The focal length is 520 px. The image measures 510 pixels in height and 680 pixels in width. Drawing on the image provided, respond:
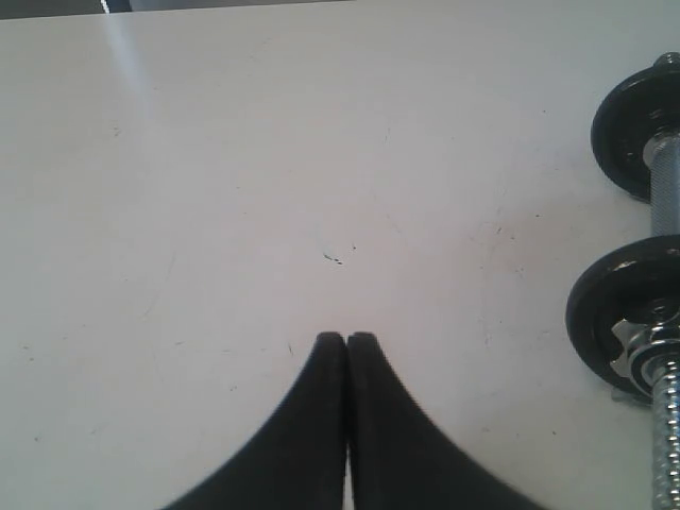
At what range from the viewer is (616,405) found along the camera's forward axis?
23.7 centimetres

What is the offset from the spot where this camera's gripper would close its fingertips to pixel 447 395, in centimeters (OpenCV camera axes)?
(5.0, 4.5, 12.6)

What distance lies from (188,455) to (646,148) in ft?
1.01

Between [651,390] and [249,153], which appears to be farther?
[249,153]

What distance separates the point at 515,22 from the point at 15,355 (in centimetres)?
57.1

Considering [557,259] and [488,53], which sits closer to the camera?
[557,259]

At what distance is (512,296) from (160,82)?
0.42 meters

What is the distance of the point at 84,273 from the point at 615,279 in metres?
0.29

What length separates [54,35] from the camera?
0.68 m

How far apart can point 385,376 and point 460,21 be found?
594 millimetres

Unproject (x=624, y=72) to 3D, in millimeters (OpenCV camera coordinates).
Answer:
(262, -145, 484)

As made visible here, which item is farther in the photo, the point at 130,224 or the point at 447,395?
the point at 130,224

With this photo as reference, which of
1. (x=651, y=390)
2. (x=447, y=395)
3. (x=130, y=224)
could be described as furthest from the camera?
(x=130, y=224)

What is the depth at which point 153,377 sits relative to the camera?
264 millimetres

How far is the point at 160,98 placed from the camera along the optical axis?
20.17 inches

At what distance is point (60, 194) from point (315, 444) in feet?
1.26

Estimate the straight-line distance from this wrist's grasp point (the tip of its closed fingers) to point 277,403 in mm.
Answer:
141

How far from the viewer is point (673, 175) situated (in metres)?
0.27

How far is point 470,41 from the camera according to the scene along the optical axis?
56.4 centimetres

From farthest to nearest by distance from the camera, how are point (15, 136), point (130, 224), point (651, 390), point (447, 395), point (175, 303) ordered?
point (15, 136)
point (130, 224)
point (175, 303)
point (447, 395)
point (651, 390)

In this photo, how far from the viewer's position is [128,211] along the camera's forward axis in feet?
1.23

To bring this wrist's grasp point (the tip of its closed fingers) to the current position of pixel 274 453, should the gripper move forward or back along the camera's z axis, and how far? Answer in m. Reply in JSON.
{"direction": "back", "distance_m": 0.048}

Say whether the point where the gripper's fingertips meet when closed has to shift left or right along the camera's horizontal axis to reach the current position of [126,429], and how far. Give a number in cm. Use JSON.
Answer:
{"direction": "left", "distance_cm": 9.9}

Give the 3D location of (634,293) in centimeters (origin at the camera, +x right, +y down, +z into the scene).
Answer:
(11.8, 2.5, 21.0)

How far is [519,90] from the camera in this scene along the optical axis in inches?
18.60

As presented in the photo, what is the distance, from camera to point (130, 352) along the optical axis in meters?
0.28

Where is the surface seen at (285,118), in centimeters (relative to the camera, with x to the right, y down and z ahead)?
(-4.7, -10.1, 46.5)
